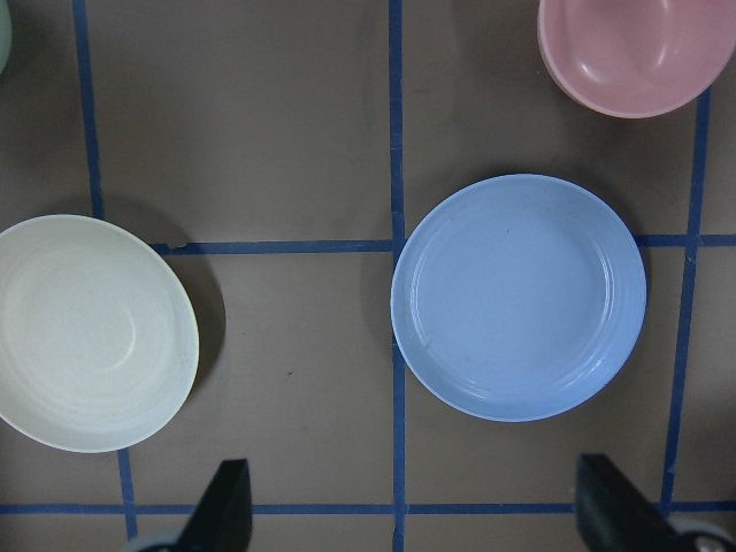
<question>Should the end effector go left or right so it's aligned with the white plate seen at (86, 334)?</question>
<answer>left</answer>
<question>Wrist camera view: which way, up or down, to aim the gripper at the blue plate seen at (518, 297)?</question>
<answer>up</answer>
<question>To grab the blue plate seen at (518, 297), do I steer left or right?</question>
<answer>right</answer>
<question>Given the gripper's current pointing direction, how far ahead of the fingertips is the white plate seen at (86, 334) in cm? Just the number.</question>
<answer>29.4</answer>
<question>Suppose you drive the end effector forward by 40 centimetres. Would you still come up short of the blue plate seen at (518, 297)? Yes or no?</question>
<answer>No.</answer>
